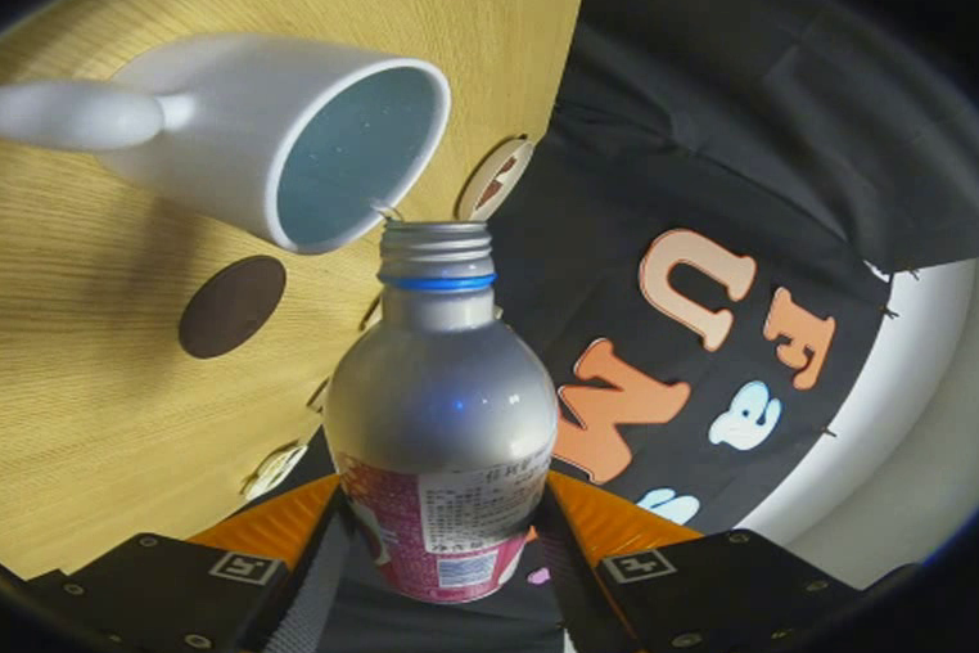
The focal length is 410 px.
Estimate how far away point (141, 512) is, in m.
0.288
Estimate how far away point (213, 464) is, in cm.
39.6
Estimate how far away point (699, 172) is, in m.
0.841
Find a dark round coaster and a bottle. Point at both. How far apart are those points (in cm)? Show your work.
Dark round coaster: at (230, 307), depth ≈ 29.8 cm
Bottle: at (441, 404), depth ≈ 9.5 cm
Offset in the image plane ≈ 16.5 cm
Depth offset = 29.8 - 9.5 = 20.3 cm
Distance = √(offset in the image plane² + depth offset²) = √(16.5² + 20.3²) = 26.2 cm
